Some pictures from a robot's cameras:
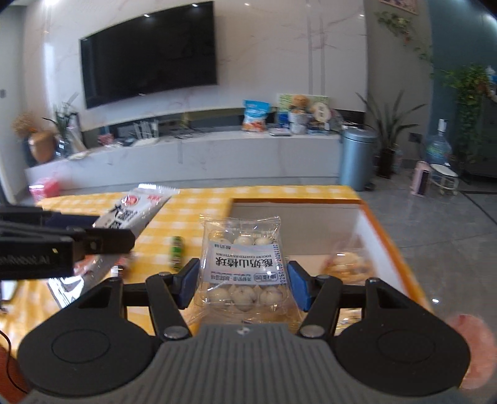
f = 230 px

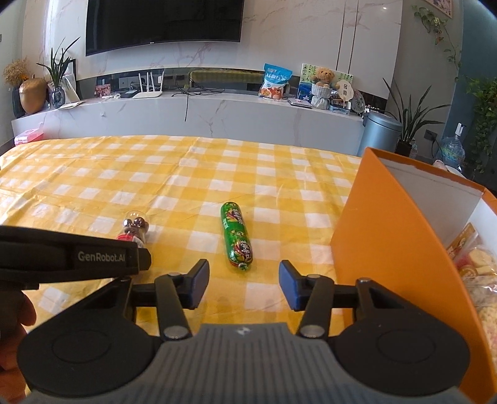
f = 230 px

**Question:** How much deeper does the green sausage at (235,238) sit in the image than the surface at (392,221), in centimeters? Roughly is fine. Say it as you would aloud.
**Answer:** Eight centimetres.

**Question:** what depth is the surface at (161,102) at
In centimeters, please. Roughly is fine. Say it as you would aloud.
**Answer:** One hundred twenty-six centimetres.

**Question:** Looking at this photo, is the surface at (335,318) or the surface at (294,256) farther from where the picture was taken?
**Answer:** The surface at (294,256).

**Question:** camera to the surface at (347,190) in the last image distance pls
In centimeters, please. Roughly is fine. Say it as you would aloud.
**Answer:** Thirty-three centimetres.

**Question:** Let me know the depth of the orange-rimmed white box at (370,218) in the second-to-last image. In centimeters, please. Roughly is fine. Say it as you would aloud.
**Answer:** Thirty centimetres.

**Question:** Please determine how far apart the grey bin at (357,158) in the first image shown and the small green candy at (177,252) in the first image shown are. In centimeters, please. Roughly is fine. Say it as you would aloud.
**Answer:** One hundred thirty-five centimetres.

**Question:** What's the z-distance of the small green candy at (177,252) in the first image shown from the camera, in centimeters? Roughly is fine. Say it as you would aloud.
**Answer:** Forty centimetres.

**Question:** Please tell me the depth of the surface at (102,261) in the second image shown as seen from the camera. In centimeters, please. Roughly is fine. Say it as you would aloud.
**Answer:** Ten centimetres.

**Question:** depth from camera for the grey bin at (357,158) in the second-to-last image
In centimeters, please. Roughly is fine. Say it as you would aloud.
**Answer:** One hundred thirty-six centimetres.

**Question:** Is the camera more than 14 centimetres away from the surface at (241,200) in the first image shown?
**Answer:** Yes.

